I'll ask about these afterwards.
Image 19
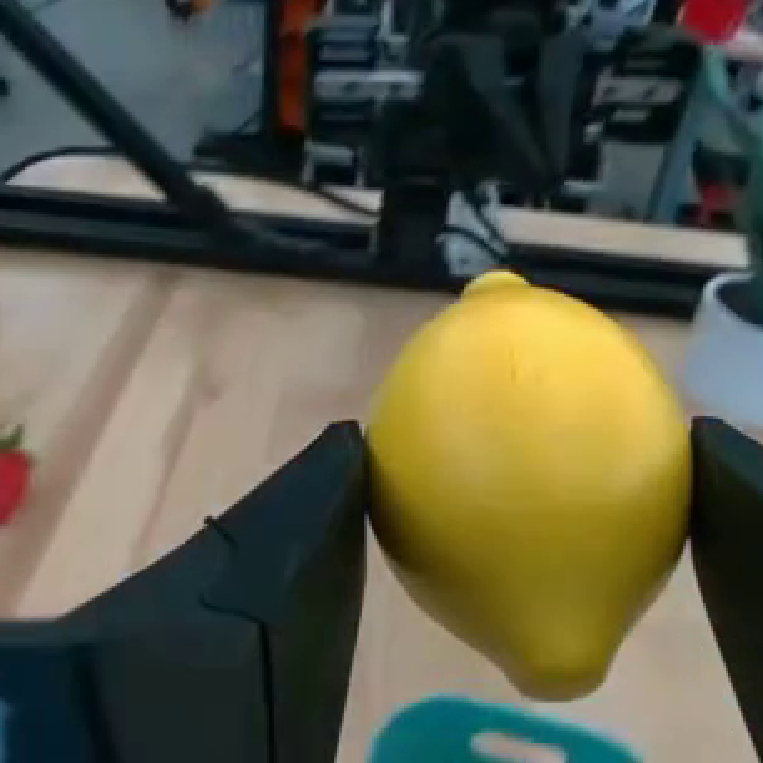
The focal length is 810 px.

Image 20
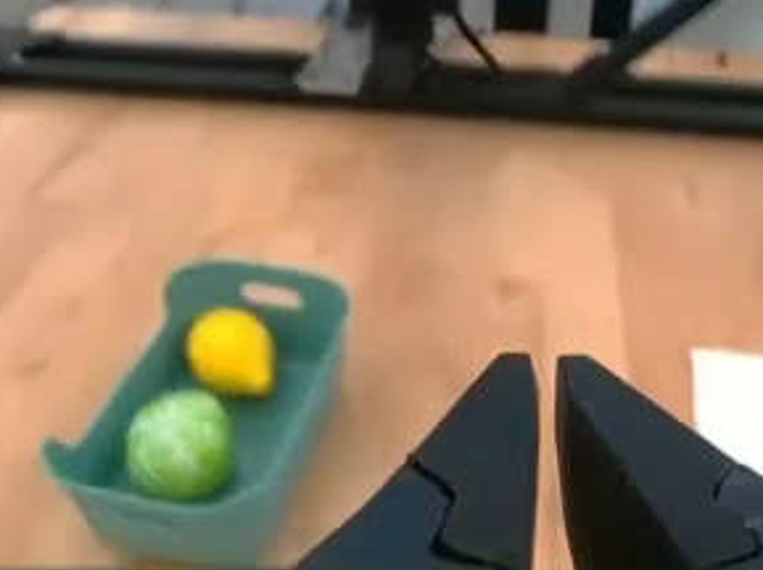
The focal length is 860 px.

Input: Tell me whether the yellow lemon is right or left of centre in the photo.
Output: left
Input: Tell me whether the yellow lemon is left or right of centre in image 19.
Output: right
